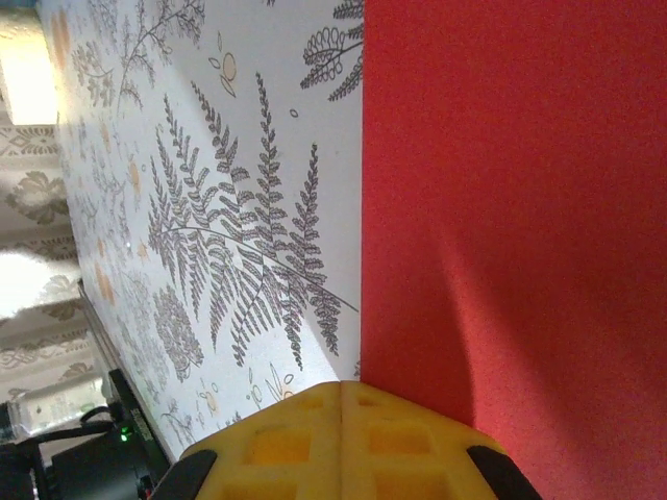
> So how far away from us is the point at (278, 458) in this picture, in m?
Depth: 0.072 meters.
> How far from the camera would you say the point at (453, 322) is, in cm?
Depth: 6.9 centimeters.
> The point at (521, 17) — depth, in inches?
Around 2.0 inches.
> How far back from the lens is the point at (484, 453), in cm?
Roughly 6.1 centimeters.
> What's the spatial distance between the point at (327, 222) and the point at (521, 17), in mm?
About 53 millimeters.
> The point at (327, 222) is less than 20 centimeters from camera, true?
yes
